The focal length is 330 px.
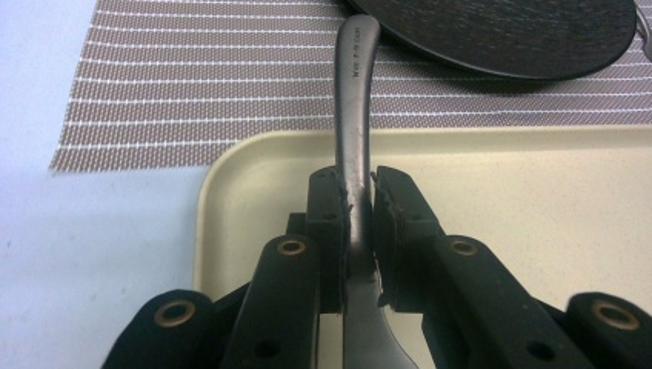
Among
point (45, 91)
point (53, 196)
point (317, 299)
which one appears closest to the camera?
point (317, 299)

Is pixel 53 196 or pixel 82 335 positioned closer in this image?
pixel 82 335

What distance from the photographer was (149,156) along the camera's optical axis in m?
0.148

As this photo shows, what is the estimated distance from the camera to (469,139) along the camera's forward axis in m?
0.161

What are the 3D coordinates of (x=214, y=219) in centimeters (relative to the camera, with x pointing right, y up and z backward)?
(-4.4, -1.3, -13.0)

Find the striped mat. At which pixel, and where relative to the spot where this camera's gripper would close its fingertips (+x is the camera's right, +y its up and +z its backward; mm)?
[191,93], offset (-77, 53, -53)

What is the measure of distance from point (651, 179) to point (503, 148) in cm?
8.4

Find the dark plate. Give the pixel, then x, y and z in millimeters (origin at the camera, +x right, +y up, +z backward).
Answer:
(508, 29), at (115, 98, -209)

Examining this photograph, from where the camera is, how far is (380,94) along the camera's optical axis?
0.181 meters

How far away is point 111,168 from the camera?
0.143 meters

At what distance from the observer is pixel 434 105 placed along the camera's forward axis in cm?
18.3

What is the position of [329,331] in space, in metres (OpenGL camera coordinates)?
(0.001, -0.046, -0.105)

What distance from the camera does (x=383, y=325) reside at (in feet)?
0.273

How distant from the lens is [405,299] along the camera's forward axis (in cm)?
7.8

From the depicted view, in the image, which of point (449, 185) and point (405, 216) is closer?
point (405, 216)

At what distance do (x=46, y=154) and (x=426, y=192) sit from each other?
0.550 ft

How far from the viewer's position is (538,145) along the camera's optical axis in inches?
6.71

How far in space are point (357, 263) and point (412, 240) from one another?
0.020 meters

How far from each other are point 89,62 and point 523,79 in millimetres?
220
